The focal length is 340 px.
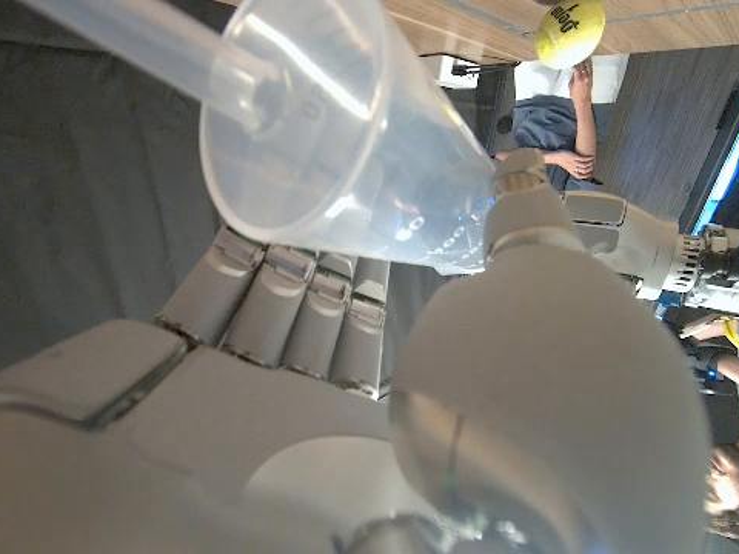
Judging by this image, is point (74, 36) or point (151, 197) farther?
point (151, 197)

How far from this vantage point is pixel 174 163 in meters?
0.52

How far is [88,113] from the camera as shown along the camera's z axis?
0.44m

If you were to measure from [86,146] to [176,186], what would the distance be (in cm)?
12.0

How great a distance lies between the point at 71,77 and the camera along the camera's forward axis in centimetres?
41.5

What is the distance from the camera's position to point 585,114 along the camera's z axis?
4.749 feet

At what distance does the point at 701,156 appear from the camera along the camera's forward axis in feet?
5.18

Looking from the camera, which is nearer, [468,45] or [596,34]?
[596,34]

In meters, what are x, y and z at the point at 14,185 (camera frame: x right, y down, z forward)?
(-0.462, -0.110, 0.411)

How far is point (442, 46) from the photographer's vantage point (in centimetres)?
70.1

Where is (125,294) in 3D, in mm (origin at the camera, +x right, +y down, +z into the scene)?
(-407, 27, 536)

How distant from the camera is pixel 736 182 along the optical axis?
4.997 ft

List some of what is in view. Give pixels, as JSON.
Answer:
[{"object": "barrel", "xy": [336, 154]}]

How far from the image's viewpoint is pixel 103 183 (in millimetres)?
471

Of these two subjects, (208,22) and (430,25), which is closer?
(208,22)

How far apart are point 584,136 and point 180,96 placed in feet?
5.06

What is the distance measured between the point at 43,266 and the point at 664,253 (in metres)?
0.72

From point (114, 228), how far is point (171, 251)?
88 mm
